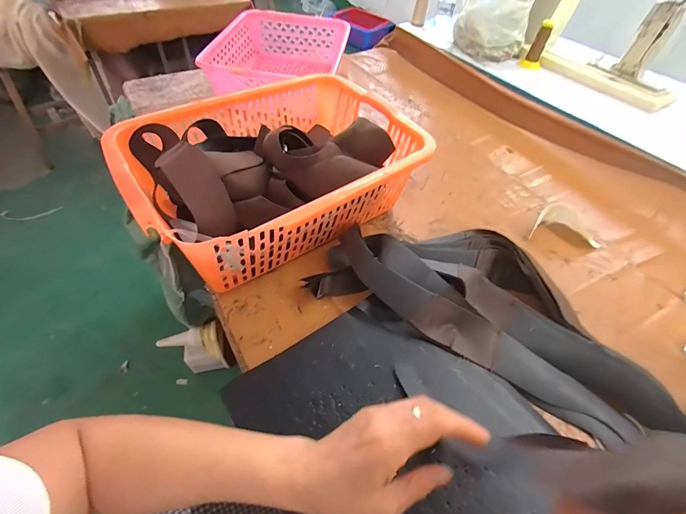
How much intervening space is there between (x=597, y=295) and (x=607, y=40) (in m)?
2.10

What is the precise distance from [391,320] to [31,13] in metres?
1.79

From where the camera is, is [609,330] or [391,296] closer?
[391,296]

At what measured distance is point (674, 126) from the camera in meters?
0.85

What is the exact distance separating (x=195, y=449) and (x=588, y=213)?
86.9 centimetres

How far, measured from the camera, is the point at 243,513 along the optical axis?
41.5 centimetres

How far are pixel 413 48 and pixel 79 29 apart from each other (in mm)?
1180

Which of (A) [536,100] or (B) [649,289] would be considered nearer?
(B) [649,289]

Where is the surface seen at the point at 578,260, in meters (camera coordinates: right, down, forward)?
(0.435, 0.006, 0.630)

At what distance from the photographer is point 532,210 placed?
27.79 inches

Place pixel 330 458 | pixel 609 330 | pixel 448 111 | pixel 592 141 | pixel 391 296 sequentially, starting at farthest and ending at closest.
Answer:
pixel 448 111 > pixel 592 141 > pixel 609 330 > pixel 391 296 > pixel 330 458

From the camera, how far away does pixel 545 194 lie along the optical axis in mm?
787

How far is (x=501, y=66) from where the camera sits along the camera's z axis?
1022 mm

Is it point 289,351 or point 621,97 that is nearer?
point 289,351

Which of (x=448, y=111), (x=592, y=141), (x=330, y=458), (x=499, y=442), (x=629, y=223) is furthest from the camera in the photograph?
(x=448, y=111)

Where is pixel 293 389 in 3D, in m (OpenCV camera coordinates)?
(-0.063, 0.165, 0.412)

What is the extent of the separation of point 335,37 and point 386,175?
30.32 inches

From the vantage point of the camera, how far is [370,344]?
46.5 centimetres

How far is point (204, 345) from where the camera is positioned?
1016 mm

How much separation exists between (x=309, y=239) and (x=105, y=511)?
379 millimetres

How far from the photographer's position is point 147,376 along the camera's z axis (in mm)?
1112

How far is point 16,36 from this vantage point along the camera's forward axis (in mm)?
1307

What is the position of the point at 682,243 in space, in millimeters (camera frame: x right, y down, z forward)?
(690, -26, 699)
